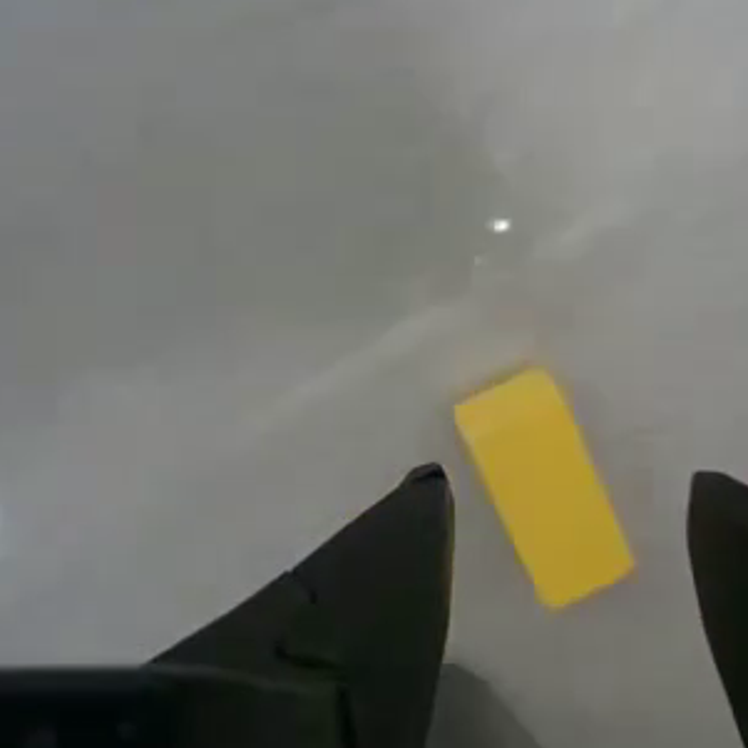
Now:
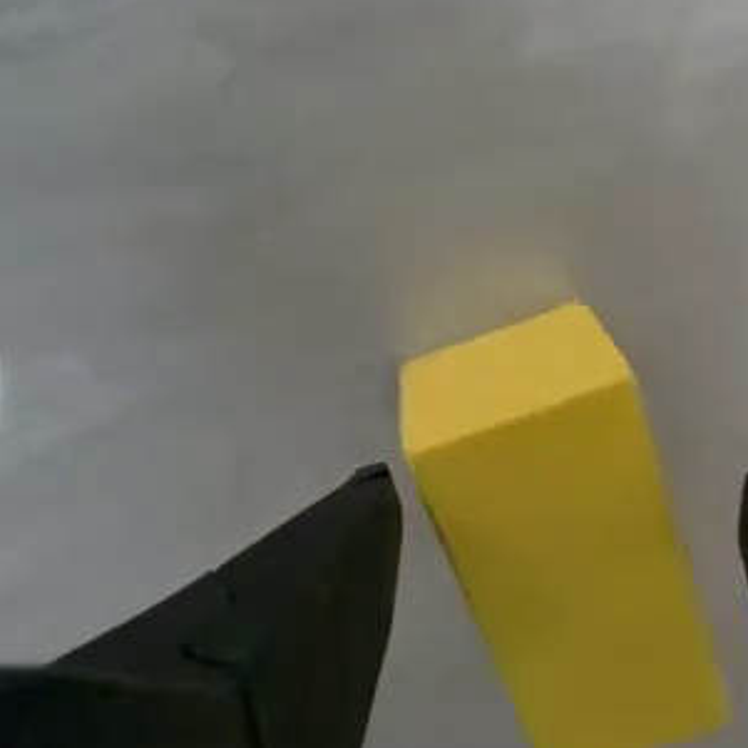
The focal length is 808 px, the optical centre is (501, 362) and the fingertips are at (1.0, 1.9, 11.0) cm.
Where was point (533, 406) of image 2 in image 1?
[518, 419]
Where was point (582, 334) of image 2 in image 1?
[540, 385]
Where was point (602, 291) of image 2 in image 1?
[548, 354]
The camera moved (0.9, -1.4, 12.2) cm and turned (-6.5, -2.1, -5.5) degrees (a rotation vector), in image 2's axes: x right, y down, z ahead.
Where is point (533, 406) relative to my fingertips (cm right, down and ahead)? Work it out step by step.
In image 1: (518, 419)
Lens distortion: small
With the camera's turn undone = (518, 419) rotated by (6.5, 2.1, 5.5) degrees = (546, 330)
Disparity in y = 330 - 406 = -76 px
Pixels from centre = 330 - 362 = -32 px
Depth = (focal length * move down - pixels from centre * move ahead) / disparity = (808 * (-1.4) - (-32) * 12.2) / (-76) = (-1131.2 - (-390.4)) / (-76) = -740.8 / (-76) = 9.7 cm
Right of the camera = (x - centre x) * depth / focal length = (533 - 501) * 9.7 / 808 = 0.4 cm
Down from the camera = (y - centre y) * depth / focal length = (406 - 362) * 9.7 / 808 = 0.5 cm
From the fingertips = (right, down, depth) - fingertips = (0.4, 0.5, 9.7) - (1.0, 1.9, 11.0) = (-0.6, -1.4, -1.3) cm
Would closing now pinch that exact spot? maybe
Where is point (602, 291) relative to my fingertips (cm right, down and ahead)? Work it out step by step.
In image 1: (548, 354)
Lens distortion: small, but the parallax is too slight for a reliable depth
Estimated depth: about 12.3 cm
Right of the camera = (x - centre x) * depth / focal length = (602 - 501) * 12.3 / 808 = 1.5 cm
Down from the camera = (y - centre y) * depth / focal length = (291 - 362) * 12.3 / 808 = -1.1 cm
From the fingertips = (right, down, depth) - fingertips = (1.5, -1.1, 12.3) - (1.0, 1.9, 11.0) = (0.5, -3.0, 1.3) cm
Would closing now pinch that exact spot? no
